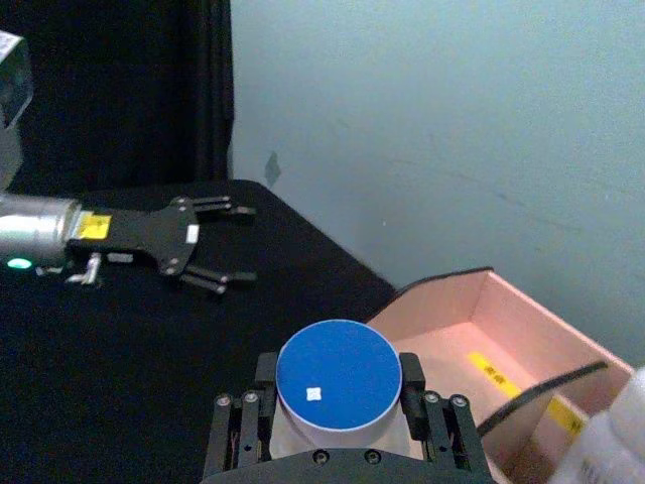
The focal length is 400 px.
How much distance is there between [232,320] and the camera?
1.481 feet

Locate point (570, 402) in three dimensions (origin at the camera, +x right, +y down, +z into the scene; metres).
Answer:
(0.151, 0.097, 0.236)

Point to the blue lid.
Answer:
(340,373)

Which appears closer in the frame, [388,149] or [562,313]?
[562,313]

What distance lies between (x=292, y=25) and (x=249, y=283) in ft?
1.666

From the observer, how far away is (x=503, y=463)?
0.834 ft

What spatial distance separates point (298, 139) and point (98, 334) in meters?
0.452

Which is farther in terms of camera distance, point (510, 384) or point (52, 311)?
point (52, 311)

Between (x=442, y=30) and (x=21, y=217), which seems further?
(x=442, y=30)

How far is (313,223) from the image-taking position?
71.4 centimetres

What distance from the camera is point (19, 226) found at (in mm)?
296

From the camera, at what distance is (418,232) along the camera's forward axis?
1.641ft

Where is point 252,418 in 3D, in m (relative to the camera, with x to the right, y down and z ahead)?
(-0.022, 0.056, 0.126)

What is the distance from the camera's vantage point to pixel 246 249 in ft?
1.954

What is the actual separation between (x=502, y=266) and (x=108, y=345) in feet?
1.336

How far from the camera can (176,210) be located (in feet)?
1.157

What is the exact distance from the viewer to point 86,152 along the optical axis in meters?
0.817

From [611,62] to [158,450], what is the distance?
0.456 metres
